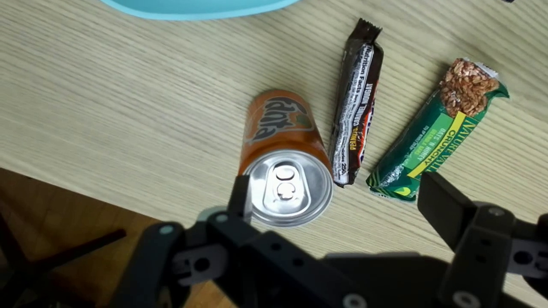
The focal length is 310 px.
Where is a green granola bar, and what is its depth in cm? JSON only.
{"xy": [436, 132], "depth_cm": 25.1}
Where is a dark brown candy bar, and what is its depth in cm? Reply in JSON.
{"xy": [357, 107], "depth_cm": 23.7}
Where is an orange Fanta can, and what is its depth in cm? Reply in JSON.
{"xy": [278, 124], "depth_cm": 19.4}
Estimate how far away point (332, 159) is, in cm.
26.5
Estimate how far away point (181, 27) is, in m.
0.232
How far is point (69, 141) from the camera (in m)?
0.274
